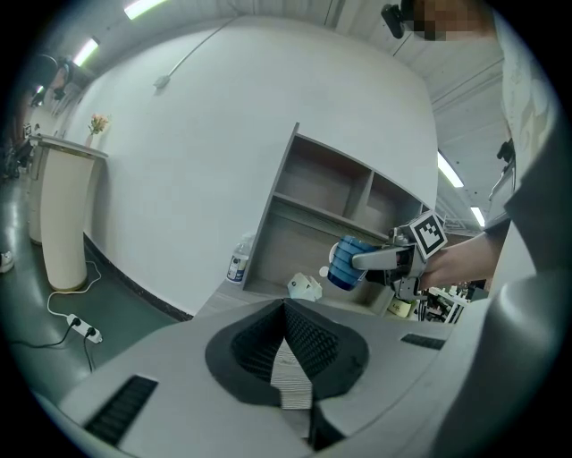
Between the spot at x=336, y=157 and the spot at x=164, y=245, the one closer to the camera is the spot at x=336, y=157.
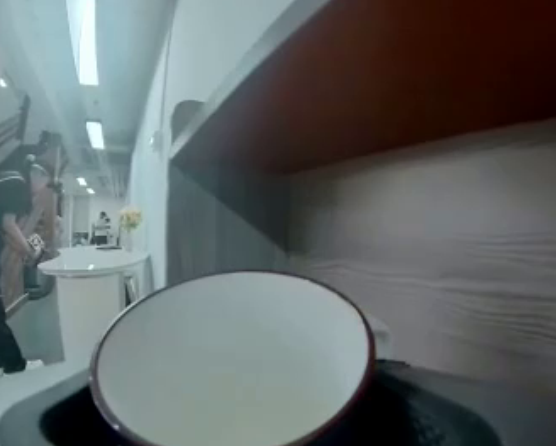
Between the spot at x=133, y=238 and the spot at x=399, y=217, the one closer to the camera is the spot at x=399, y=217.
